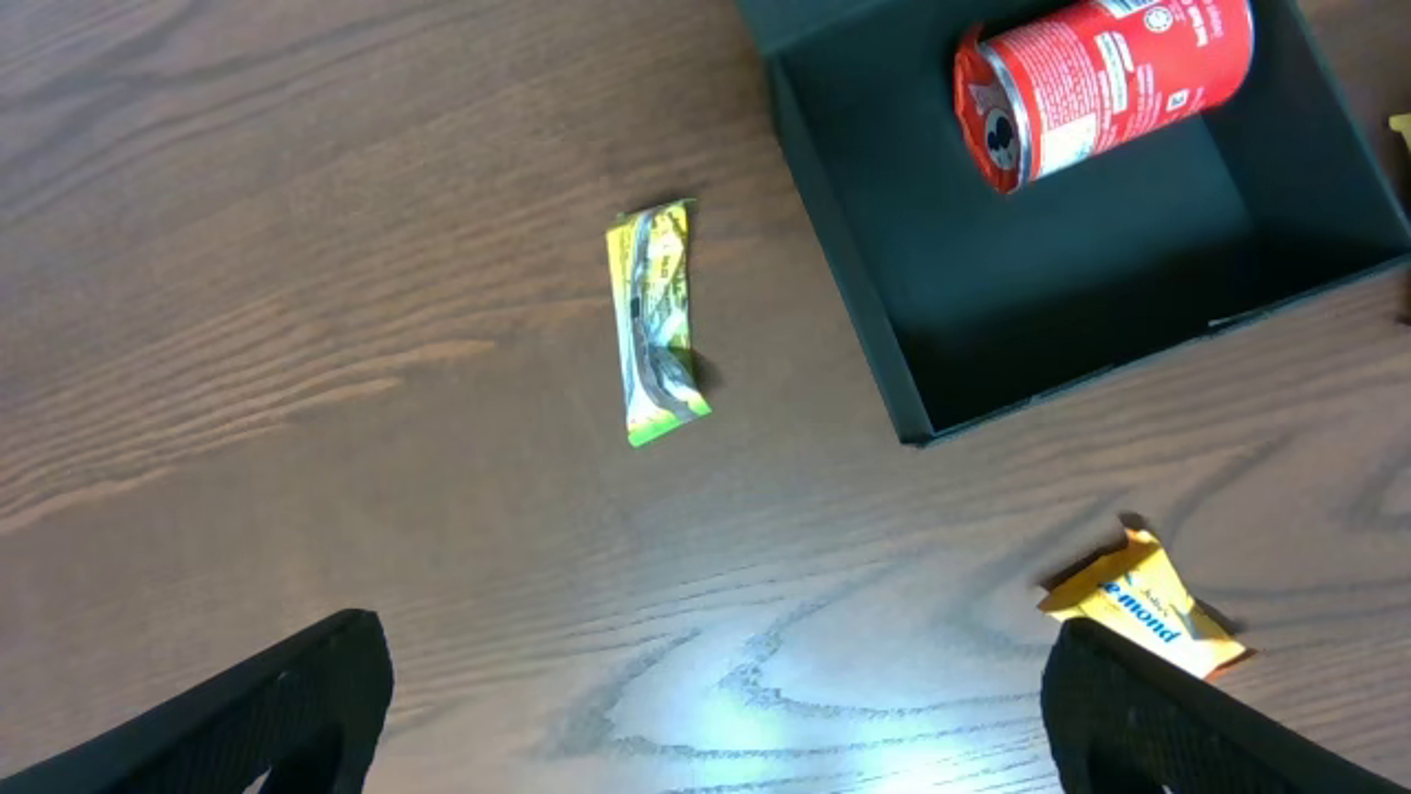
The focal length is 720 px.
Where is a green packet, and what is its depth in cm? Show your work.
Pixel: (649, 232)
Edges: (645, 211), (669, 430)
Size in the image = sqrt((669 - 645)**2 + (430 - 211)**2) = 220 px
True size ~ 11.3 cm
Distance = focal length * true size / size in the image = 720 * 11.3 / 220 = 37.0 cm
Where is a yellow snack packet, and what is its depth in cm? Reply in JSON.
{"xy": [1125, 592], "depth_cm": 32.2}
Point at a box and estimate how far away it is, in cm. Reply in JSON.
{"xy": [1021, 290], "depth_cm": 35.9}
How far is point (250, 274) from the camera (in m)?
0.43
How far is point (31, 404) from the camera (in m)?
0.45
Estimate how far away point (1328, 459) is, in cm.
33.4
